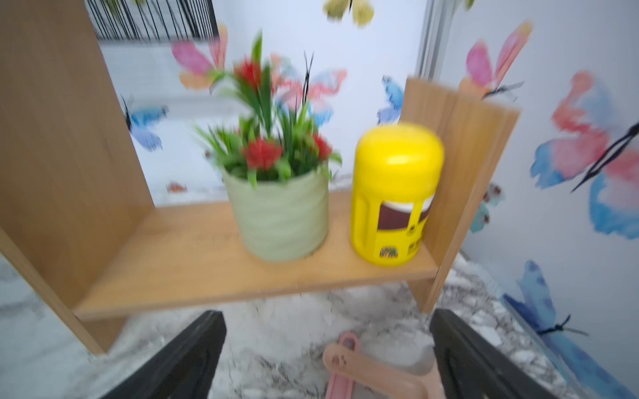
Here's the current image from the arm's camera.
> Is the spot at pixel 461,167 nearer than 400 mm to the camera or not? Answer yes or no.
Yes
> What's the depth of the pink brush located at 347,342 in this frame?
244 mm
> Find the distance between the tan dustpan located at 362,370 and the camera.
215 mm
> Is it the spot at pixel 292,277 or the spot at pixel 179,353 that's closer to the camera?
The spot at pixel 179,353
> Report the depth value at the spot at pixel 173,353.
73 mm
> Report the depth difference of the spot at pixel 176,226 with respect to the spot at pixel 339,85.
-150 mm
